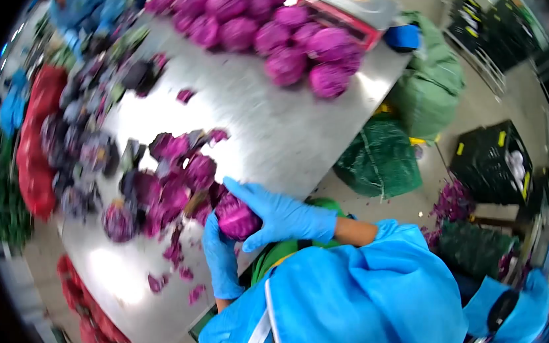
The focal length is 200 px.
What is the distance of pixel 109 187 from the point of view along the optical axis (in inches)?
19.67

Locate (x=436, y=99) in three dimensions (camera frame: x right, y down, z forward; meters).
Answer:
(0.589, -0.262, 0.538)

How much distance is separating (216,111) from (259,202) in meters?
0.333

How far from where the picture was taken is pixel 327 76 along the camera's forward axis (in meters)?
0.434

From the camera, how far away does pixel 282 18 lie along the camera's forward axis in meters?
0.454

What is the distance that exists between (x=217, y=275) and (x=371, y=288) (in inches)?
10.03

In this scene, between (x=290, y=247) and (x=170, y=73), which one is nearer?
(x=290, y=247)

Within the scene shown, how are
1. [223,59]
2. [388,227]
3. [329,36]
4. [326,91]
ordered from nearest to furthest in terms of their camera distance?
1. [388,227]
2. [329,36]
3. [326,91]
4. [223,59]

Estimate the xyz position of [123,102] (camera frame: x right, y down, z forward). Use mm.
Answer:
(-549, -236, 551)

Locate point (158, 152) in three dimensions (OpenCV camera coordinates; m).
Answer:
(-0.321, -0.048, 0.494)

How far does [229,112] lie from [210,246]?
0.356 metres

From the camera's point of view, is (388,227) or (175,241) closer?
(388,227)

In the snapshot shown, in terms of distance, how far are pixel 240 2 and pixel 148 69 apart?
1.200 ft

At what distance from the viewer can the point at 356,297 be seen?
17.7 centimetres

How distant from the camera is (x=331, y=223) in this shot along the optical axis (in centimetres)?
29.9

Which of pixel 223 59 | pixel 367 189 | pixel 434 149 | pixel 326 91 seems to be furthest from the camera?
pixel 434 149

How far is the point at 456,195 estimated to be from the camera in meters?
1.173

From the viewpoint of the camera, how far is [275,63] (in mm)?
452

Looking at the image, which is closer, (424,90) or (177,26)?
(177,26)

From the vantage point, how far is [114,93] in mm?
534

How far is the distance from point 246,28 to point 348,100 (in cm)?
35.8

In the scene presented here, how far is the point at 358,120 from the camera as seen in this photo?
499mm

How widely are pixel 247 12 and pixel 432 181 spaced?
1610mm
